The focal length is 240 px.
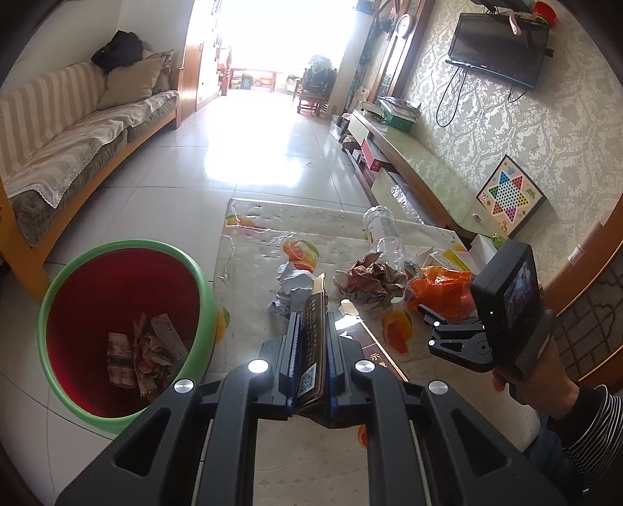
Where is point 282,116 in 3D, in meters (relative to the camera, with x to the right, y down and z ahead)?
(-0.340, -1.703, 2.416)

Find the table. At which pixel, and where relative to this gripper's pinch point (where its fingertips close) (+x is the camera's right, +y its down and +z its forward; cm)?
(273,222), offset (-6.4, -10.1, 25.8)

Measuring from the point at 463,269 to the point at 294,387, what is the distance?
1.286ft

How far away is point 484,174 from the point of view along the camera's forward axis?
0.94 metres

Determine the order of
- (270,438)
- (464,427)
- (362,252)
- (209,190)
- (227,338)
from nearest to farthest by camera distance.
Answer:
(464,427)
(270,438)
(227,338)
(362,252)
(209,190)

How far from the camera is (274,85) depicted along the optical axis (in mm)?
3591

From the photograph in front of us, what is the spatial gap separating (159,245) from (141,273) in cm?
6.2

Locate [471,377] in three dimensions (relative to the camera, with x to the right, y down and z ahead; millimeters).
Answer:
(238, 172, 268)

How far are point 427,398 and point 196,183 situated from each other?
4.504ft

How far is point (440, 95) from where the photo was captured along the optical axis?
1.16m

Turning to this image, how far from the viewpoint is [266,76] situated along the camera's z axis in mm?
3457

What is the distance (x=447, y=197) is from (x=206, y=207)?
1.08m

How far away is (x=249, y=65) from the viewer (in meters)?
3.19

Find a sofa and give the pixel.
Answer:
[78,129]

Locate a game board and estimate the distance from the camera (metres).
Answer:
(510, 195), 0.767 metres

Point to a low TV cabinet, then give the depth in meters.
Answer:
(413,164), 0.991 meters

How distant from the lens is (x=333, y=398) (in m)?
0.07

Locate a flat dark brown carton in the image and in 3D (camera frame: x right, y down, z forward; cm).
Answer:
(312, 350), at (0.0, 3.7, 9.6)

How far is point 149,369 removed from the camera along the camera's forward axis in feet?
0.86

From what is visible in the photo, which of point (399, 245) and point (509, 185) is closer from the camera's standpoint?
point (399, 245)

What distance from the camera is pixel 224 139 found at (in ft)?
5.37

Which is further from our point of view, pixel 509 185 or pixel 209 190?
pixel 209 190
